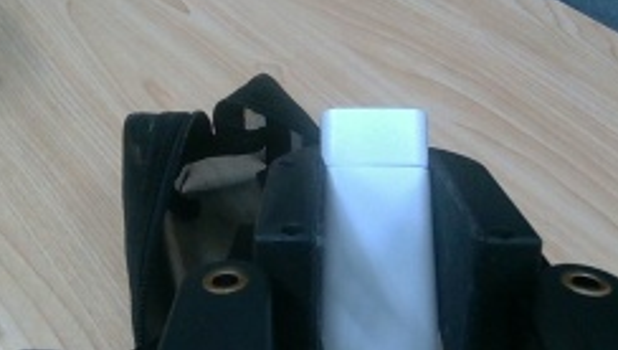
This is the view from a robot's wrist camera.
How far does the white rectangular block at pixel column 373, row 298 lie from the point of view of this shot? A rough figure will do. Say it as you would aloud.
Nine centimetres
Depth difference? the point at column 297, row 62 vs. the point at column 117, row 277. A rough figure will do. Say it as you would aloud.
Nine centimetres
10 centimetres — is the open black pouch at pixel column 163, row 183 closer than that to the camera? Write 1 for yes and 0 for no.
0
